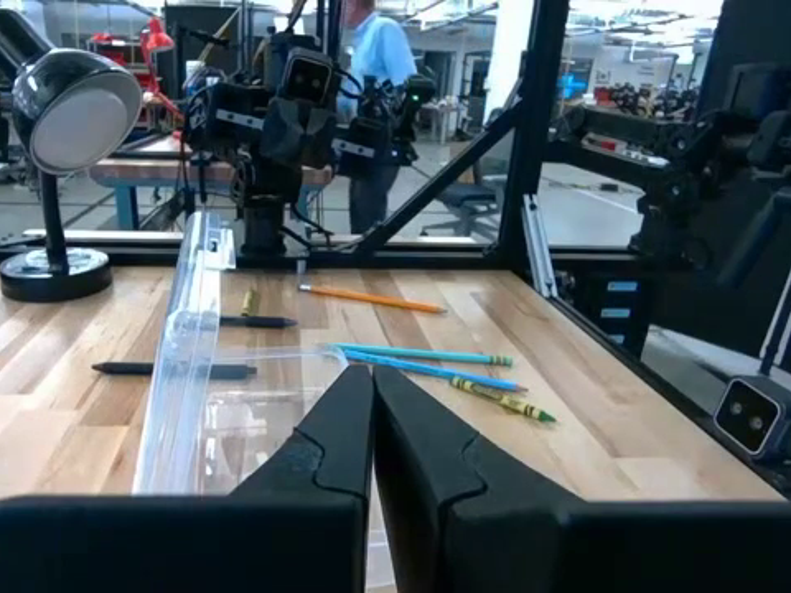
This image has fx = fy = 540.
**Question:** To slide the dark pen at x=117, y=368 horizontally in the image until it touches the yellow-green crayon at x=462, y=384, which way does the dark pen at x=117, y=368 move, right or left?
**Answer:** right

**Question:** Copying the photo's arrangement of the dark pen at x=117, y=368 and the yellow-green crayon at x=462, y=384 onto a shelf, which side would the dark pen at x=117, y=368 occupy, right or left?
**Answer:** left

